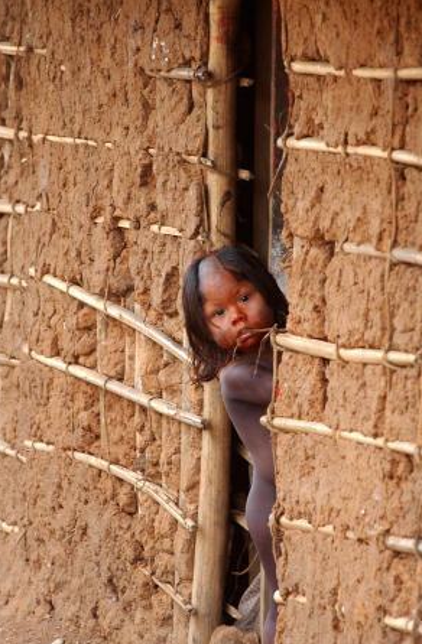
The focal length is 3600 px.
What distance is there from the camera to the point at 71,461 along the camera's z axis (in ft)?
43.9

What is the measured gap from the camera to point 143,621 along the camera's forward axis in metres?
12.7

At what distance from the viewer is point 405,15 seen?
8.86 metres

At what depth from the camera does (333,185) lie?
31.6ft

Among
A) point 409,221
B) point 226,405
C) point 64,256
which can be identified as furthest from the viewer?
point 64,256

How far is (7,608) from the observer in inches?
559

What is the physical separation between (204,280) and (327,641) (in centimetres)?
120

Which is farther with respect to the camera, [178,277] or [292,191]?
[178,277]

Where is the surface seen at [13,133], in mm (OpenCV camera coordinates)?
(-770, -737, 14068)

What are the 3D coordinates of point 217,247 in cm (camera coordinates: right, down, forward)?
(2, -24, 1137)

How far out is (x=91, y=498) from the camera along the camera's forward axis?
13188mm

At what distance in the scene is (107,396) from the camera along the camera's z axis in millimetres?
12880

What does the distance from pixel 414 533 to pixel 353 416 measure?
569 millimetres

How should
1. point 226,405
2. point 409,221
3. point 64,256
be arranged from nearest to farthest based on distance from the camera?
point 409,221
point 226,405
point 64,256

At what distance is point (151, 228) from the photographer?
12104 mm

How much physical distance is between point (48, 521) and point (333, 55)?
463cm

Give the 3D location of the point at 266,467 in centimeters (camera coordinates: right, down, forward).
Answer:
(17, 43, 1076)

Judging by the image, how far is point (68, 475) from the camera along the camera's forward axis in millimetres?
13481

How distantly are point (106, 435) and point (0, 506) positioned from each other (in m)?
1.93

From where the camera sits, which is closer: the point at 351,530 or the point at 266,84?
the point at 351,530

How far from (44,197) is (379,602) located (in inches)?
179

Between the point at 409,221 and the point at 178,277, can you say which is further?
the point at 178,277

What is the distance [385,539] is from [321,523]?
69cm
